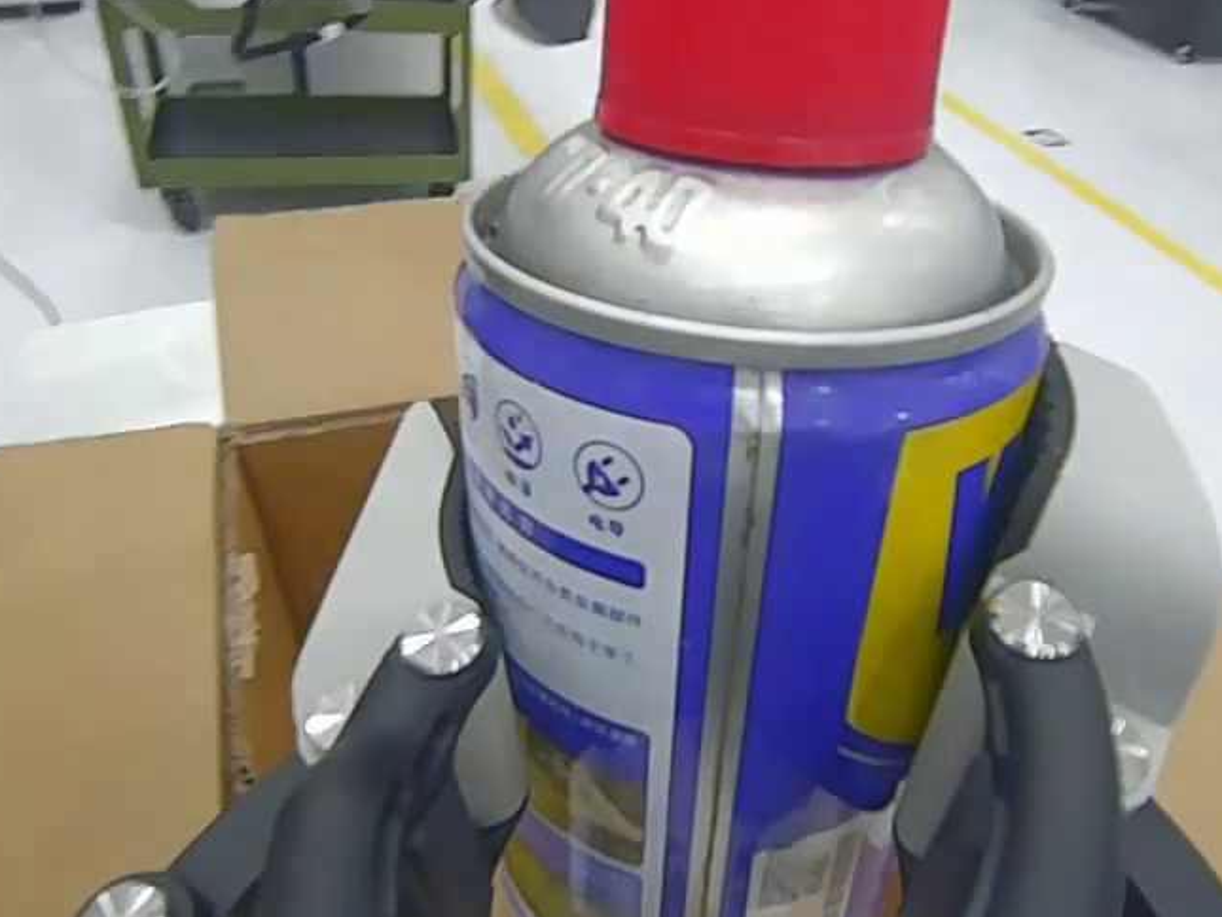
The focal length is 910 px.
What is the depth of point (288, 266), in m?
0.428
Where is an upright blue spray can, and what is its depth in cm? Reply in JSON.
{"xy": [732, 429], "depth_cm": 7.8}
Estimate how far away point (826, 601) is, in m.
0.088
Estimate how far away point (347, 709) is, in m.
0.084
